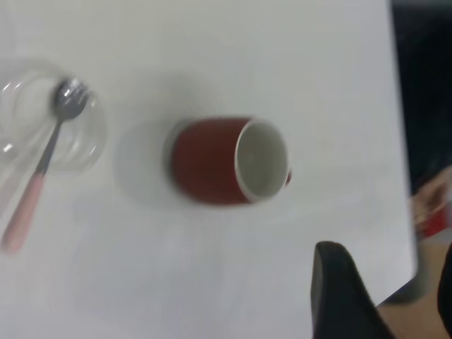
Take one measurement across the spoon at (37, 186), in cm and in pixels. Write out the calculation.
Real size ≈ 14.2 cm
Opposite edges: (14, 252), (77, 79)
Apparent size = √((77 − 14)² + (252 − 79)²) = 184 px
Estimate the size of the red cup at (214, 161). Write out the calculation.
Real size ≈ 11.1 cm
Opposite edges: (171, 161), (287, 161)
Apparent size = 287 − 171 = 116 px
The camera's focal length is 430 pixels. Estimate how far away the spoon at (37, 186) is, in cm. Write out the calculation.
Depth = focal length × real size / apparent size = 430 × 14.2 / 184 = 33.2 cm
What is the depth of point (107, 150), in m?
0.375
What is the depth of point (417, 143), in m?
1.098
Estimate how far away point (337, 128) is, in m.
0.675
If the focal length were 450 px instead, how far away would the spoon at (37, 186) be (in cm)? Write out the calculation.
Depth = focal length × real size / apparent size = 450 × 14.2 / 184 = 34.7 cm
